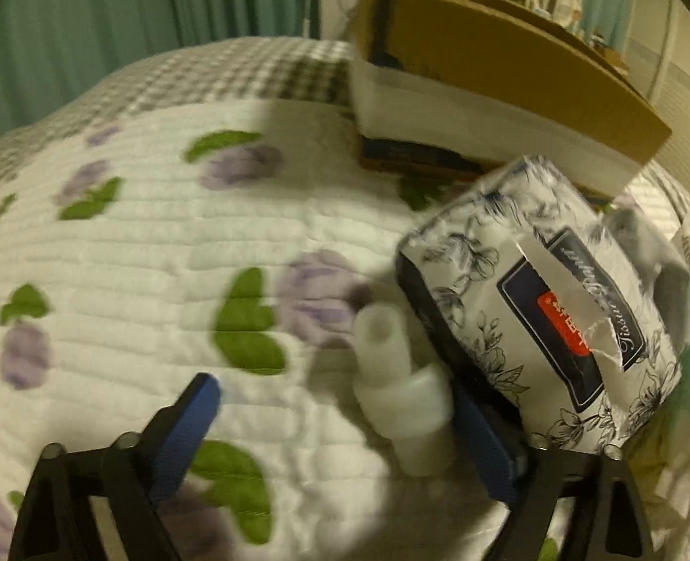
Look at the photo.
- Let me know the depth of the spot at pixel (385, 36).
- 9.5 centimetres
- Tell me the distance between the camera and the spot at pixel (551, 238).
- 7.8 centimetres
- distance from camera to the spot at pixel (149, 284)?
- 11.7 centimetres
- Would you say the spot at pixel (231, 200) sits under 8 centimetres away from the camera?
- No
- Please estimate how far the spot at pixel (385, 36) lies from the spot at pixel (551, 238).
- 9.9 centimetres
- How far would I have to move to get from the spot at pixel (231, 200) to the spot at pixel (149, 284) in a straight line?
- 5.8 centimetres
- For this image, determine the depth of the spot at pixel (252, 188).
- 14.7 centimetres
